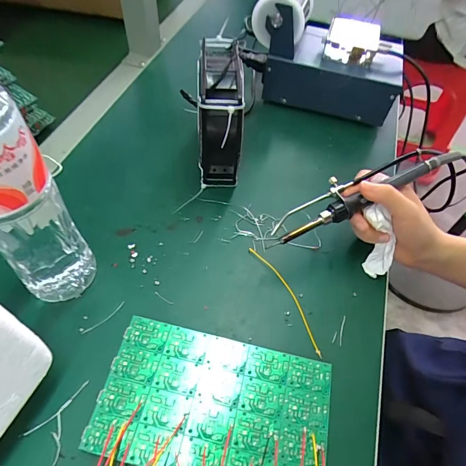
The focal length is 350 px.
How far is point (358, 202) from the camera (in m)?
0.326
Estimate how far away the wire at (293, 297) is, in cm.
34.2
